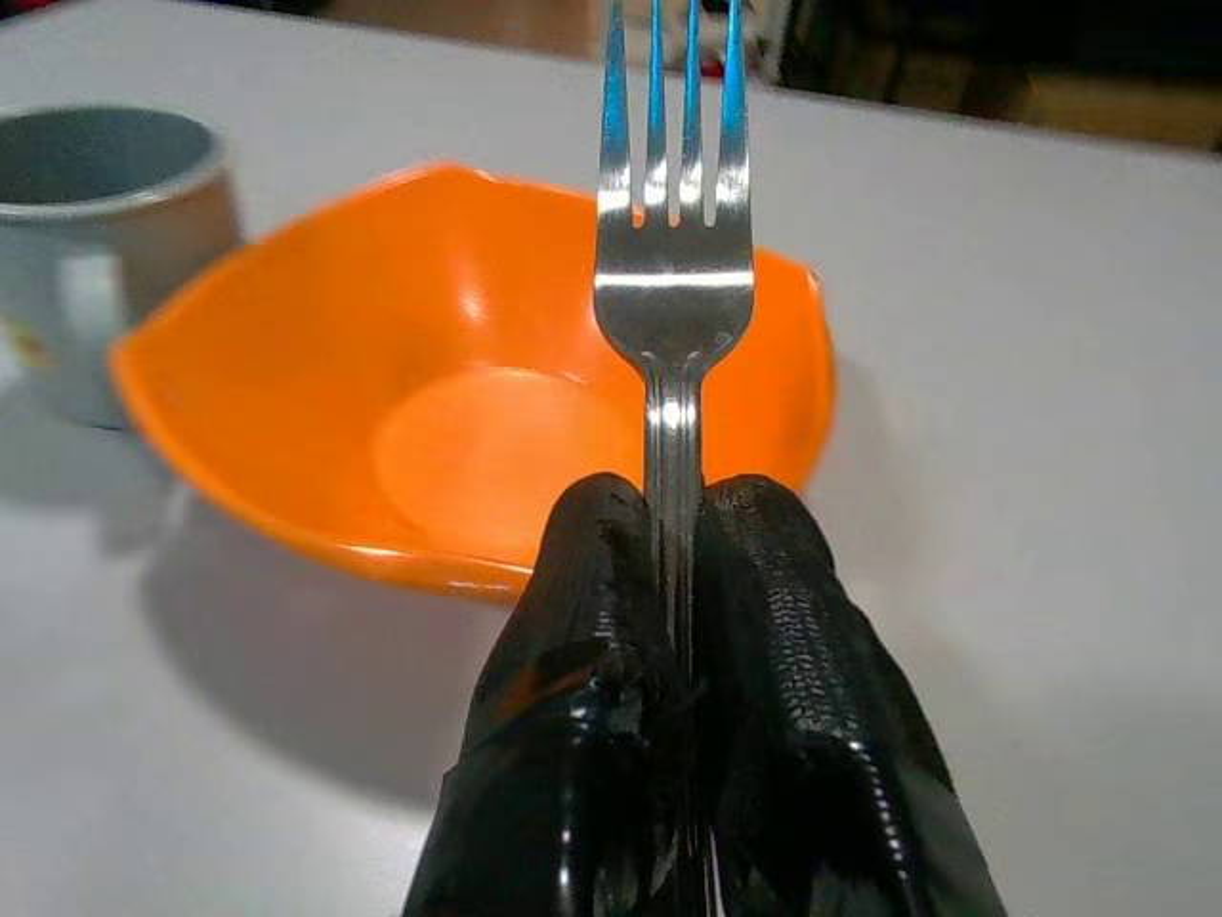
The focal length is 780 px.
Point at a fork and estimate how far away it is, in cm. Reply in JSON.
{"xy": [673, 272], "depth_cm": 12.0}
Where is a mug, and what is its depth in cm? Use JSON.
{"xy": [117, 258], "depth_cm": 20.2}
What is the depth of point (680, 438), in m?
0.107
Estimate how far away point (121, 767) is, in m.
0.174
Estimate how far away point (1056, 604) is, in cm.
23.0
